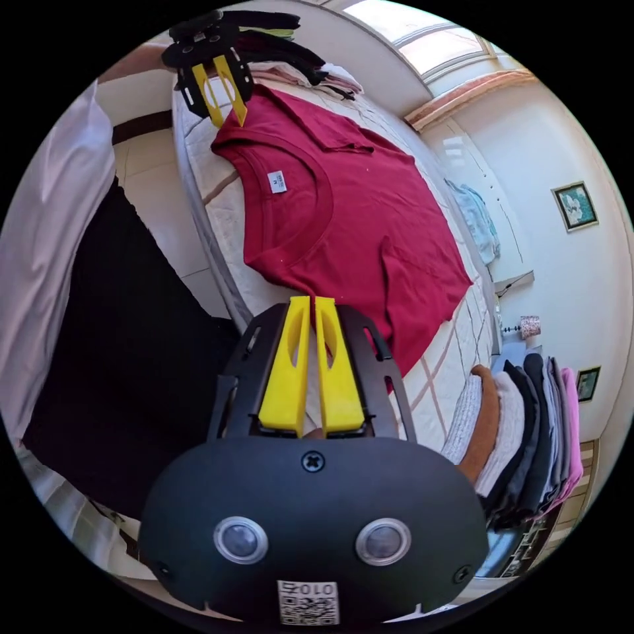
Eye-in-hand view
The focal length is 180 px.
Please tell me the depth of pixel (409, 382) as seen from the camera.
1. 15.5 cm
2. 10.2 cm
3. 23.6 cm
3
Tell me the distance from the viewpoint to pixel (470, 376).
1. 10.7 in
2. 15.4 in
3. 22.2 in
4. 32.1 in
2
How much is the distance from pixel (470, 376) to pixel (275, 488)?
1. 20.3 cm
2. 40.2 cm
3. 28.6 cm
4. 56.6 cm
4
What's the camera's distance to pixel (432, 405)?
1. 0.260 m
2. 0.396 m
1
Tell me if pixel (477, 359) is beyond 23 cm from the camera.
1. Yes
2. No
1
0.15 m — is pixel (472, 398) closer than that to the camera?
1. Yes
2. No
2
